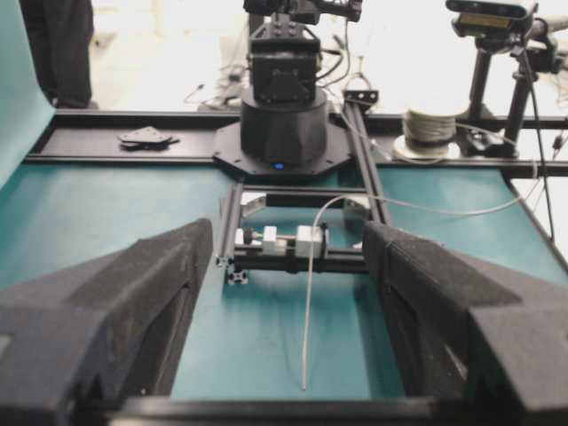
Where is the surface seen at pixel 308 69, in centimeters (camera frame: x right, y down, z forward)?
(4.2, -17.8, 72.4)

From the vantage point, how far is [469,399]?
99 millimetres

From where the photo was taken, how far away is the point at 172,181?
0.770 m

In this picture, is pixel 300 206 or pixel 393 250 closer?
pixel 393 250

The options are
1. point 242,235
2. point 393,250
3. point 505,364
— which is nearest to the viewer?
point 505,364

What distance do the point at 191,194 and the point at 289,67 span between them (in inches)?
8.17

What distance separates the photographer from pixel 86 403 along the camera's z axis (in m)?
0.084

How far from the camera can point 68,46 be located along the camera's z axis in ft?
6.995

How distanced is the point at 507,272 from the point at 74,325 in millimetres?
81

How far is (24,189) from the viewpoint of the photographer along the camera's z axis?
0.745 metres

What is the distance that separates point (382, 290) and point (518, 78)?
767 millimetres

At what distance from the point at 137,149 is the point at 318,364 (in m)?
0.479

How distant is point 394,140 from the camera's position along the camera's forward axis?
2.914 feet

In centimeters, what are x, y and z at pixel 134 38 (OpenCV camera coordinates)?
(-96.1, -115.7, 384.1)

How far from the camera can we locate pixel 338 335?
529 millimetres

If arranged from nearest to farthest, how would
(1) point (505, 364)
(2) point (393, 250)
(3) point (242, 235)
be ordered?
(1) point (505, 364), (2) point (393, 250), (3) point (242, 235)

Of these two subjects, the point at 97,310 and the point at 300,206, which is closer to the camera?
the point at 97,310

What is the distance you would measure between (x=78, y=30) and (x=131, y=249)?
2.235 metres

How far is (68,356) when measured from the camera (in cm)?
8.9

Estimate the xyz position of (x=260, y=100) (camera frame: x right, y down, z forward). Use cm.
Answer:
(-2.0, -14.4, 75.3)

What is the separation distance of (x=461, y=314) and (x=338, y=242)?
55.6 cm

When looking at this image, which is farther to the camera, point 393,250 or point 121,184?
point 121,184

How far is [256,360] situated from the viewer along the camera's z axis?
50.0 centimetres
